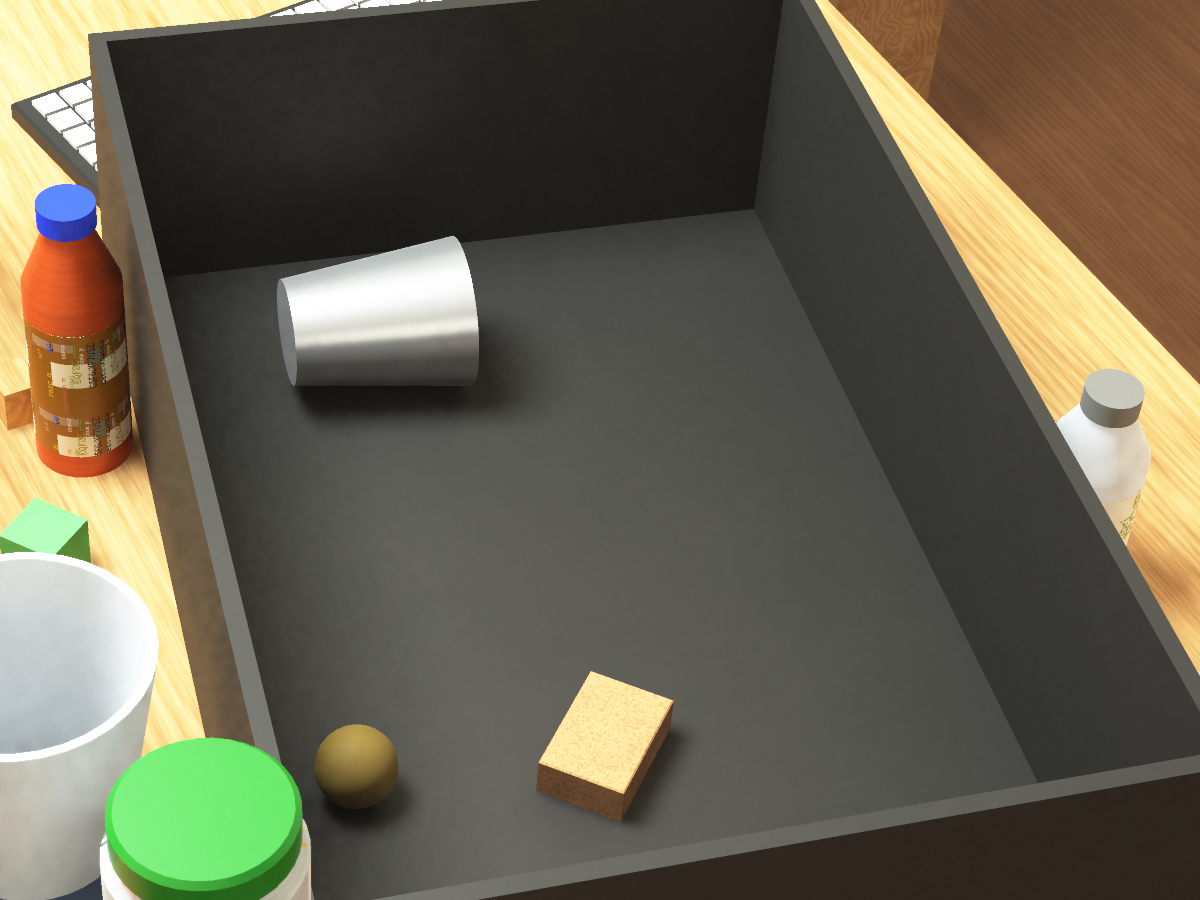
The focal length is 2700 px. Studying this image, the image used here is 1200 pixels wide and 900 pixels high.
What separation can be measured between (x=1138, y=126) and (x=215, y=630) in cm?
202.5

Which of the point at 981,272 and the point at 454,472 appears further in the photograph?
the point at 981,272

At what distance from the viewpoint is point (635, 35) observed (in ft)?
5.012

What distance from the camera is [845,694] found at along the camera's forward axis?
1359 mm

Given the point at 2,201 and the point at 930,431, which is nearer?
the point at 930,431

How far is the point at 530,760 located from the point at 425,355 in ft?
0.831

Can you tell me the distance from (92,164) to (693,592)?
0.473 metres

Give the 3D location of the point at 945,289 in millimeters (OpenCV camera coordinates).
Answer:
(174, -81, 1357)

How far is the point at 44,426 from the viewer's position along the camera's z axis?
4.657ft

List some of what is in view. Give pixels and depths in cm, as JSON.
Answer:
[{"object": "ball", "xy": [356, 766], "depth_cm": 125.7}, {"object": "cup", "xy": [383, 320], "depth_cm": 144.3}]

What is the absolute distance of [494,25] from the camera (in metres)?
1.497

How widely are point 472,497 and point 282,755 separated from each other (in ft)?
0.667

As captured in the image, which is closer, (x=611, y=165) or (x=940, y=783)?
(x=940, y=783)

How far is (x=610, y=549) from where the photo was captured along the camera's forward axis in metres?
1.422

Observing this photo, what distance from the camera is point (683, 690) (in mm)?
1353

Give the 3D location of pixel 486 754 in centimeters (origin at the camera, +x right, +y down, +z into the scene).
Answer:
(-5.5, 14.8, 131.4)

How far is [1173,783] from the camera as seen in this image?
1118 millimetres

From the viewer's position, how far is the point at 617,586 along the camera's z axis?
4.601ft
